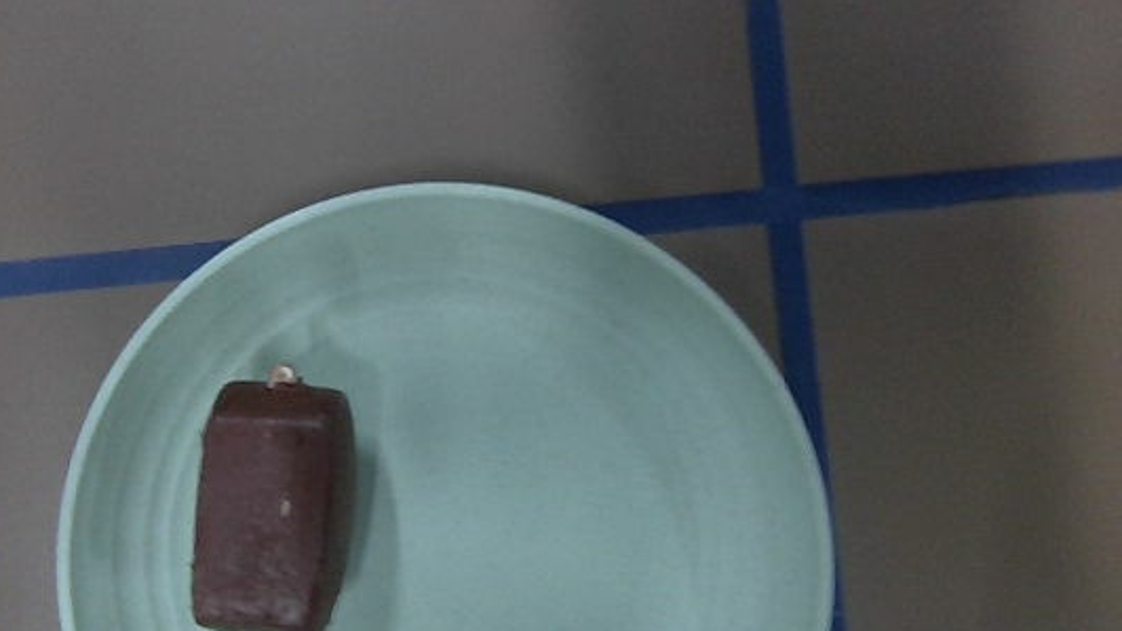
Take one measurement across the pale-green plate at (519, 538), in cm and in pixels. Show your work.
True size ≈ 19.8 cm
Endpoints: (60, 538), (829, 538)
Apparent size = 829 - 60 = 769 px
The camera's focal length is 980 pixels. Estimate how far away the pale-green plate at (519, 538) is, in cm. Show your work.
Depth = focal length × true size / apparent size = 980 × 19.8 / 769 = 25.2 cm
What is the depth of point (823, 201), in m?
0.275
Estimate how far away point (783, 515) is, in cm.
25.9
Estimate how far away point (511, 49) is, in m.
0.273
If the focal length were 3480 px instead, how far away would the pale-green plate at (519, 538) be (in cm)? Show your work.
Depth = focal length × true size / apparent size = 3480 × 19.8 / 769 = 89.6 cm
